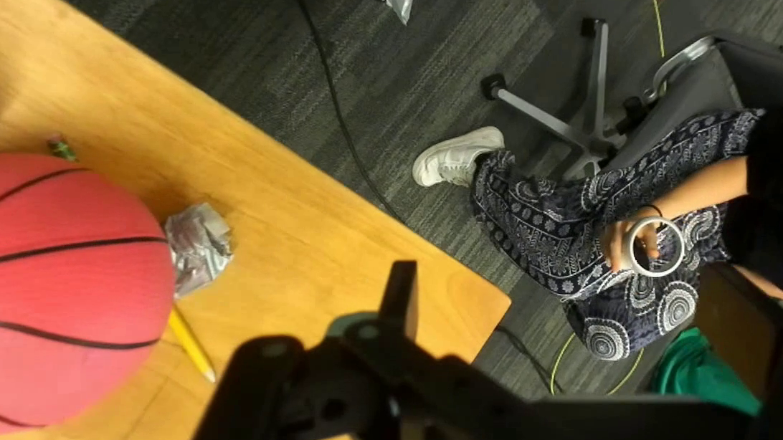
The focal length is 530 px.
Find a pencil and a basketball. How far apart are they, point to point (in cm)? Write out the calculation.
Pencil: pixel (180, 327), depth ≈ 33.3 cm
Basketball: pixel (87, 280), depth ≈ 21.1 cm
Difference across the image ≈ 5.4 cm
Depth difference = 33.3 − 21.1 = 12.2 cm
Distance = √(difference across the image² + depth difference²) = √(5.4² + 12.2²) = 13.3 cm
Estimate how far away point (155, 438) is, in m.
0.349
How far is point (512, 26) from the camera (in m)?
1.436
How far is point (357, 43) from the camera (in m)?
1.231
